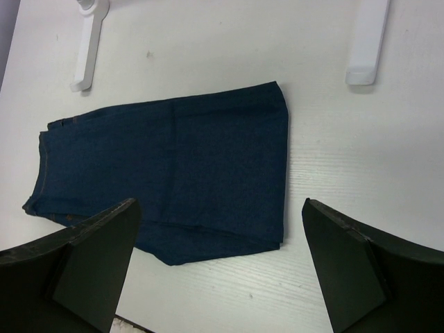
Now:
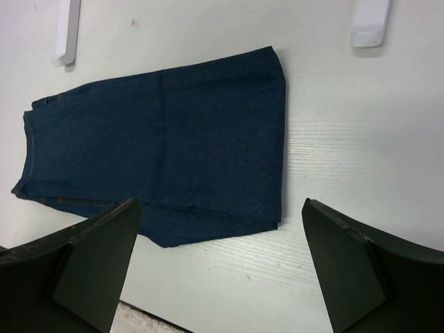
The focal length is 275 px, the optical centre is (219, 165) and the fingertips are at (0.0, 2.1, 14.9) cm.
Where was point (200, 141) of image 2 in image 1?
[208, 164]
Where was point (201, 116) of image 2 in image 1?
[210, 142]
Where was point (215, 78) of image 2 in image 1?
[224, 108]
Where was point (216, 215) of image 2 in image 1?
[222, 234]
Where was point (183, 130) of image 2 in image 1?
[192, 154]
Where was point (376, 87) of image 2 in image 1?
[370, 120]
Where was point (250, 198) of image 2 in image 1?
[254, 218]
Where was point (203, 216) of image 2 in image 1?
[209, 235]
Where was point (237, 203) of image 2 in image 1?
[242, 223]
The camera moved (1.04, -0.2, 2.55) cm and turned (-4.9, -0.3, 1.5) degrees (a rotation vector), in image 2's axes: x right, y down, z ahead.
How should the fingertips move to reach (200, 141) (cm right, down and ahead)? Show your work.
Same point in image 1: (208, 164)
Lens distortion: small
Corrected for the turn = (208, 164) rotated by (4.9, 0.3, -1.5) degrees = (209, 141)
Parallax in x = 209 - 200 = 9 px, too small to triangulate
Depth ~ 36.0 cm
Right of the camera = (x - centre x) * depth / focal length = (200 - 219) * 36.0 / 275 = -2.5 cm
Down from the camera = (y - centre y) * depth / focal length = (141 - 165) * 36.0 / 275 = -3.1 cm
Offset = (right, down, depth) - fingertips = (-2.5, -3.1, 36.0) - (0.0, 2.1, 14.9) = (-2.5, -5.2, 21.1) cm
Between the fingers? no
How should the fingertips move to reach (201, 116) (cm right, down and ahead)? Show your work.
Same point in image 1: (210, 142)
Lens distortion: small
Corrected for the turn = (210, 142) rotated by (4.9, 0.3, -1.5) degrees = (210, 118)
Parallax in x = 210 - 201 = 9 px, too small to triangulate
Depth ~ 36.1 cm
Right of the camera = (x - centre x) * depth / focal length = (201 - 219) * 36.1 / 275 = -2.4 cm
Down from the camera = (y - centre y) * depth / focal length = (116 - 165) * 36.1 / 275 = -6.4 cm
Offset = (right, down, depth) - fingertips = (-2.4, -6.4, 36.1) - (0.0, 2.1, 14.9) = (-2.4, -8.5, 21.2) cm
Between the fingers? no
